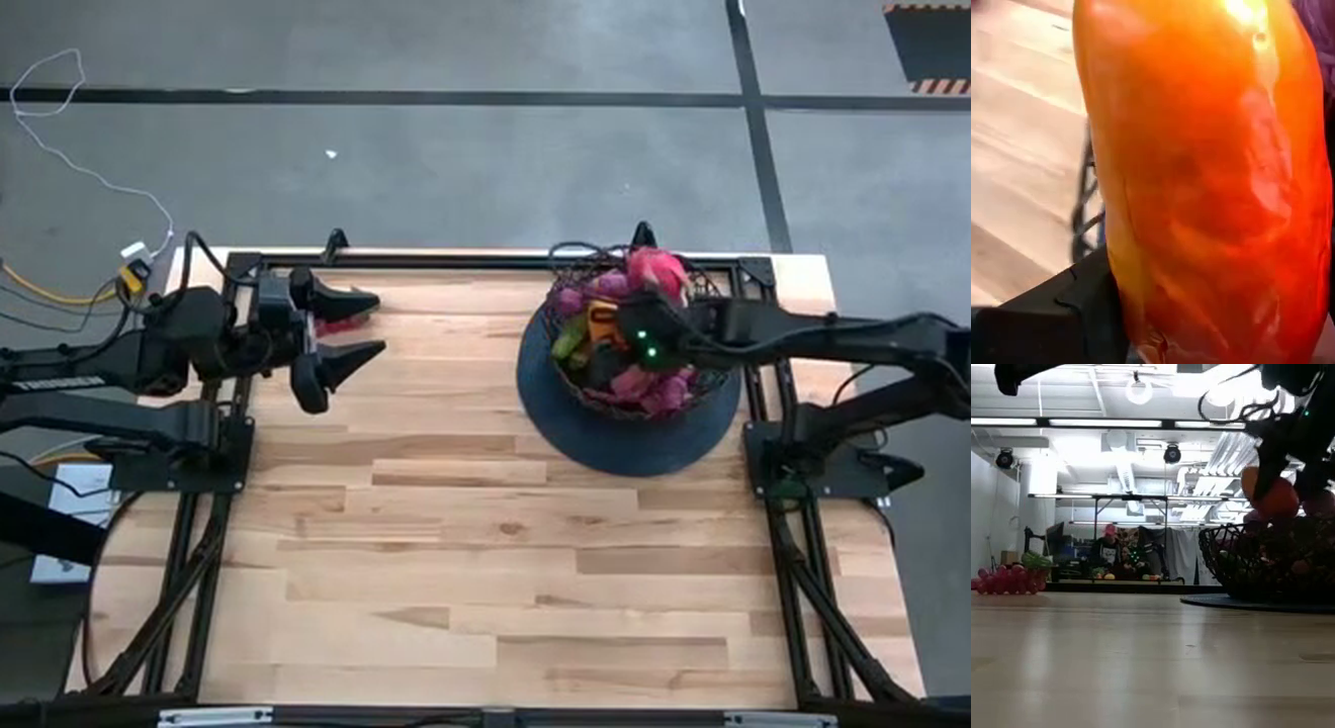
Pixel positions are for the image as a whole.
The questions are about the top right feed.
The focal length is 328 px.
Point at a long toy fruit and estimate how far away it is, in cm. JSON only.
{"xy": [1210, 173], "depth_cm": 6.1}
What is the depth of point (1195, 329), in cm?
6.6
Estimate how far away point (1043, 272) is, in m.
0.28
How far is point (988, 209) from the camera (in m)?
0.30
